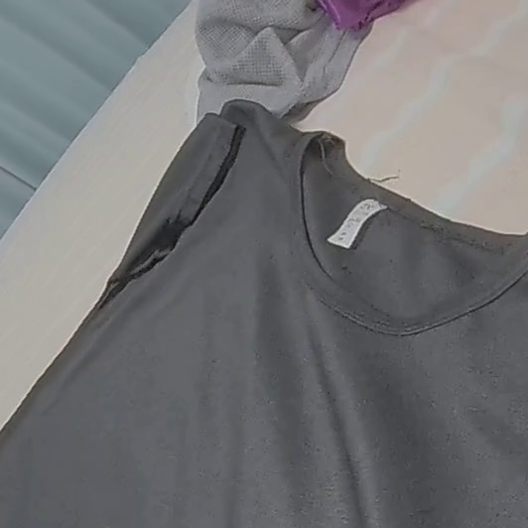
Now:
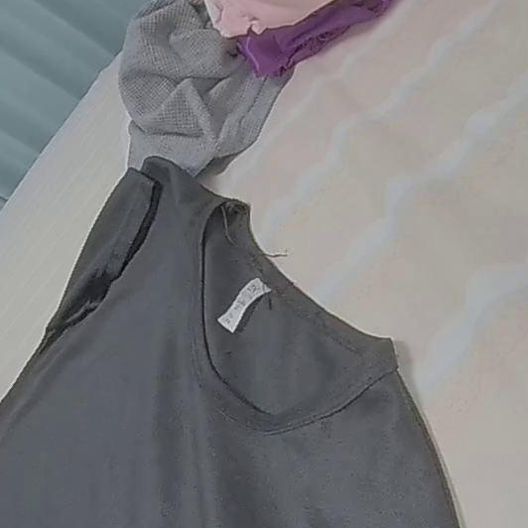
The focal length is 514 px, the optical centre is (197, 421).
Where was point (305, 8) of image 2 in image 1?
out of view
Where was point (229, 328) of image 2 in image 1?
[343, 244]
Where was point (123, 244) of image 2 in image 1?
[201, 187]
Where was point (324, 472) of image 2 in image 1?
[481, 363]
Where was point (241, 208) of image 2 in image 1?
[336, 142]
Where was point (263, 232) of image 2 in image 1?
[364, 162]
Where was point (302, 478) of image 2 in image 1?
[456, 372]
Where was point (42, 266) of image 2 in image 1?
[90, 233]
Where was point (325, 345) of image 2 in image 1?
[459, 249]
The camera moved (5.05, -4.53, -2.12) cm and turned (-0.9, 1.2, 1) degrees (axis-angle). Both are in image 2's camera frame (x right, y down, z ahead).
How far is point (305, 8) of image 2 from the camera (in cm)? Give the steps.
Same point in image 1: out of view, so can't triangulate
Estimated depth ≈ 28.5 cm
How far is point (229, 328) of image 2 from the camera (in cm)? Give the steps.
Same point in image 1: (343, 244)
Lens distortion: too large to triangulate
Estimated depth ≈ 27.3 cm
